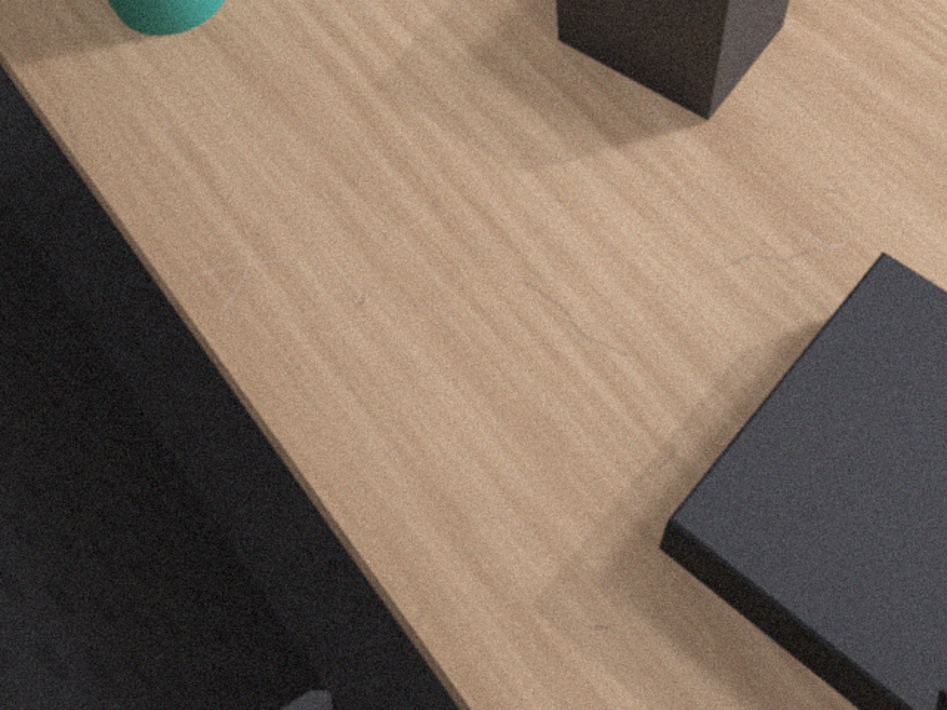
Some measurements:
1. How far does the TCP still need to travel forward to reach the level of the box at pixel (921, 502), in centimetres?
6.1 cm more.
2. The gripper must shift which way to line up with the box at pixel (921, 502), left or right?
Right, as far as I can tell.
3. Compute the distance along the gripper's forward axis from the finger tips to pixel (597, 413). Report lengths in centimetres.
It's 10.4 cm.
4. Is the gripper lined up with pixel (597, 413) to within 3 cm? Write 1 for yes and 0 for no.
1
